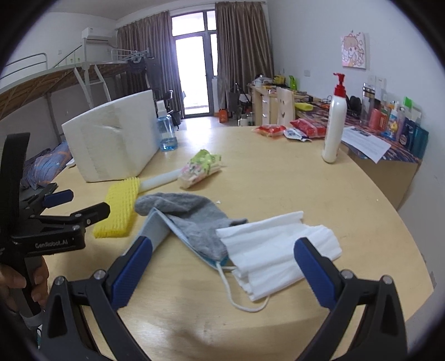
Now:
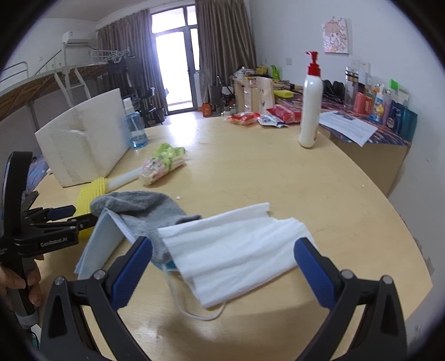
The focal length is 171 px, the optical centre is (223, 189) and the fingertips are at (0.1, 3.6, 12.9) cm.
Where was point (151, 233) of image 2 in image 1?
[203, 233]
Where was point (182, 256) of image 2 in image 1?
[239, 254]
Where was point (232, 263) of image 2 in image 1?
[281, 260]
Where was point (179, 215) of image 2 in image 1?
[224, 218]
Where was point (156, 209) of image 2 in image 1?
[198, 211]
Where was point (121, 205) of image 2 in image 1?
[169, 206]
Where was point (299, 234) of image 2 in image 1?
[328, 239]
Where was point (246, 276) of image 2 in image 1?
[290, 272]
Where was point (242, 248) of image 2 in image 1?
[287, 248]
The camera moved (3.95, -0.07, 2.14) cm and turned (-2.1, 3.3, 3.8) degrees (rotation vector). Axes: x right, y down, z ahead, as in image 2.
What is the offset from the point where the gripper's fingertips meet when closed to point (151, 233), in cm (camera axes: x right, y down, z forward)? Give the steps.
In image 1: (203, 233)
Lens distortion: too large to triangulate
Depth by eye ≈ 13.3 cm
Right of the camera ≈ -6.0 cm
Down from the camera ≈ 3.8 cm
From the fingertips = (right, down, depth) − fingertips = (-6.0, 3.8, 13.3) − (0.1, 3.6, 12.9) = (-6.1, 0.2, 0.4) cm
Between the fingers? no
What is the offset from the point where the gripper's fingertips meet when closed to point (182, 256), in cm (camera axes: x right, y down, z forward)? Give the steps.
In image 1: (239, 254)
Lens distortion: small
Without the rotation = (239, 254) rotated by (2.1, -3.3, -3.8) degrees = (233, 246)
Shift in x = 233 − 182 = 51 px
Pixels from centre = 233 − 223 = 10 px
Depth = (focal length × move right − pixels from centre × move ahead) ÷ shift = (171 × 3.95 − 10 × 2.14) ÷ 51 = (675.45 − 21.4) ÷ 51 = 654.05 ÷ 51 = 12.8 cm
Right of the camera ≈ -3.2 cm
Down from the camera ≈ 5.5 cm
From the fingertips = (right, down, depth) − fingertips = (-3.2, 5.5, 12.8) − (0.1, 3.6, 12.9) = (-3.3, 1.9, -0.1) cm
Between the fingers? maybe
